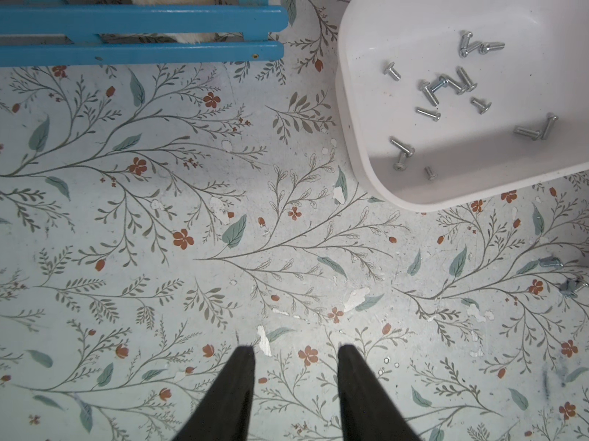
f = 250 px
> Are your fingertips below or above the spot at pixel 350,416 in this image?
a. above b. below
a
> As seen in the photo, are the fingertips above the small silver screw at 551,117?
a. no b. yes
a
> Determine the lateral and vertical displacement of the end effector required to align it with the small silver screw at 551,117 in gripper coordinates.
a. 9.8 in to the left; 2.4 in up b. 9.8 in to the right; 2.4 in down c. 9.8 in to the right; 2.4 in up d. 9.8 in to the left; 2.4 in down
c
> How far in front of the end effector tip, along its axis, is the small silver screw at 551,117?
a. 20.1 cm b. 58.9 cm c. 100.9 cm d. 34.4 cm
a
